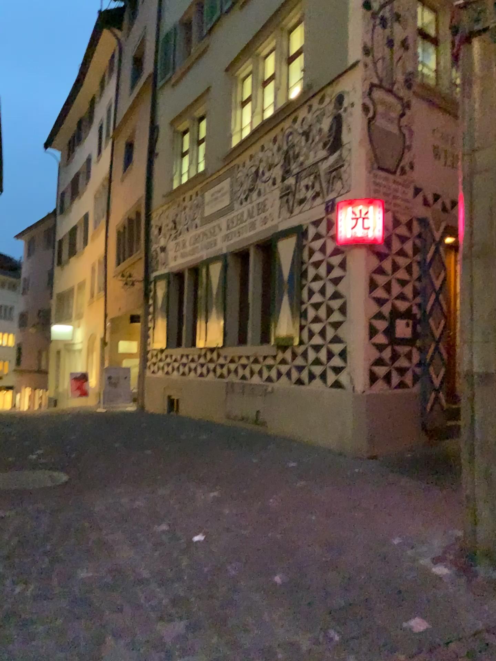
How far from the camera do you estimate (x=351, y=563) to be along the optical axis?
10.4ft

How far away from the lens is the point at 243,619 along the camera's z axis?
256 centimetres

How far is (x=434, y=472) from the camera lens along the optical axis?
16.2 ft

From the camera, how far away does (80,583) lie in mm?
2828

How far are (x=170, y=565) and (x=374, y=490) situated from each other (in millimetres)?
2049

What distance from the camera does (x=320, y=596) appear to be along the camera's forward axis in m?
2.80

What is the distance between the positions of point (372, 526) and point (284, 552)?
2.48 ft

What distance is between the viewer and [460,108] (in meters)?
3.51

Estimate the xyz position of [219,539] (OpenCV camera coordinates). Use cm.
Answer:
(-18, 139, 350)

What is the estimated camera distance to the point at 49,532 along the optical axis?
3510mm

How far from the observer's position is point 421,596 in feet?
9.20

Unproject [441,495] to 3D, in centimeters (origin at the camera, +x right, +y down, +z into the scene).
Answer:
(154, 137, 434)

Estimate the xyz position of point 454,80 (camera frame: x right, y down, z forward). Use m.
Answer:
(1.34, -1.57, 3.52)

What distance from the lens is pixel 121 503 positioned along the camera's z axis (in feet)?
13.5
